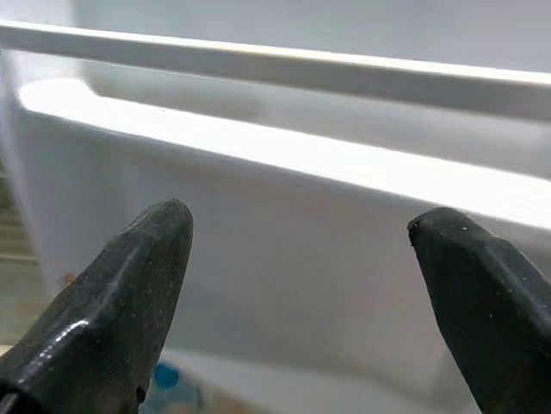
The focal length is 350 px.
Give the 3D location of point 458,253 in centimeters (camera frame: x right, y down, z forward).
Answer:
(4.1, 1.1, 7.7)

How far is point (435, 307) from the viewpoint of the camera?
90 mm

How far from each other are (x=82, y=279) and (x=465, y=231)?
0.265 ft

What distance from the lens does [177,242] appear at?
0.09 metres

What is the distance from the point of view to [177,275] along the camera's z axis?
0.09 metres

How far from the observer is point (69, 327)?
0.05 m

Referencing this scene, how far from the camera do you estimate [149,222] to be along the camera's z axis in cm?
8.1

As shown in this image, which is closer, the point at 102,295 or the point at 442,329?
the point at 102,295

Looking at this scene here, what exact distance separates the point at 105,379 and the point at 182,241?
3.8 cm

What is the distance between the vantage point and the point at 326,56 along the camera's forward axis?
5.23 inches

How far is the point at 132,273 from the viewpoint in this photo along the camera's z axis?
0.06 meters

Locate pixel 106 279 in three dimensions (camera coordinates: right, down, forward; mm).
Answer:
(-30, 14, 62)

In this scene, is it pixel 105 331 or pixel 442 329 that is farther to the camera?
pixel 442 329

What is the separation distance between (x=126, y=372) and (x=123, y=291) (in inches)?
0.62

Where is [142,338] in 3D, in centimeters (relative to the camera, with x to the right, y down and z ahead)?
(-2.6, 2.6, 6.7)

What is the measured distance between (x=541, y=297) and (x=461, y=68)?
0.09m

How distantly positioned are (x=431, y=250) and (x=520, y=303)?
0.03 meters

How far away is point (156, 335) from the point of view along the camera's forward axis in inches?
2.96

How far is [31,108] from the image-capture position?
0.691 ft

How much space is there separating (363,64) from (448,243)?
7.6 centimetres
